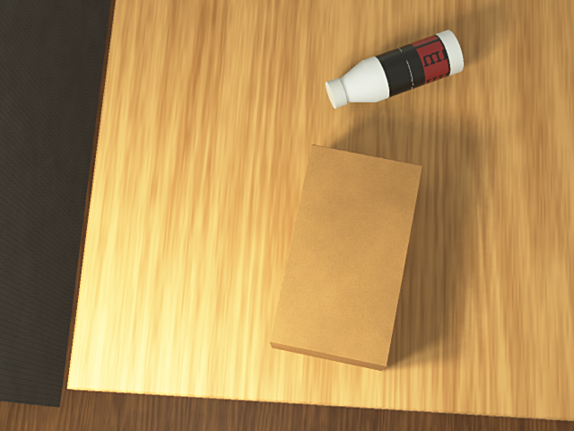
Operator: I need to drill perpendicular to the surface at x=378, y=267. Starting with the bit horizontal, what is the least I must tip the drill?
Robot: 90°
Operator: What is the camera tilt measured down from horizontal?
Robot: 75°
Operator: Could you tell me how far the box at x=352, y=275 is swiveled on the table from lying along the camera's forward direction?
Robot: 17°
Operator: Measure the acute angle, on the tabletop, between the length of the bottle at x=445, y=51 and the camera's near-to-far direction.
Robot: 74°
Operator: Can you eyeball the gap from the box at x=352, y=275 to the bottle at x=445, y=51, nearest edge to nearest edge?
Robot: 5.8 centimeters
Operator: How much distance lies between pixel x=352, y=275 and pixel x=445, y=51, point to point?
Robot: 26.1 centimeters
